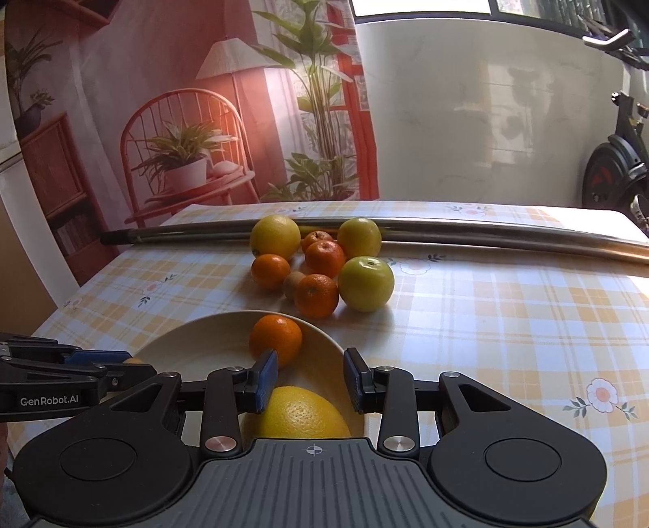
Judging from the image, how far is the spot at [223, 513] from the spot at [547, 343]? Answer in cm.
=> 24.1
If you stretched a string from the spot at [319, 243] straight to the spot at [148, 437], how long would it be? Answer in cm.
=> 25.7
Okay, the spot at [217, 404] versus the spot at [319, 243]: which one's closer to the camera?
=> spot at [217, 404]
I need to know: is the spot at [547, 343] nearer the camera than the spot at [223, 513] is?
=> nope
Estimate depth: the spot at [148, 437]. Answer in cm.
=> 5.3
the spot at [508, 251] further from lens than the spot at [413, 364]
=> yep
